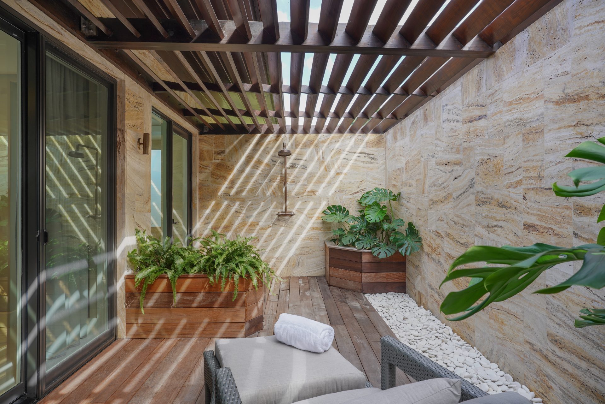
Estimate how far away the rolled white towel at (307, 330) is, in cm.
173.0
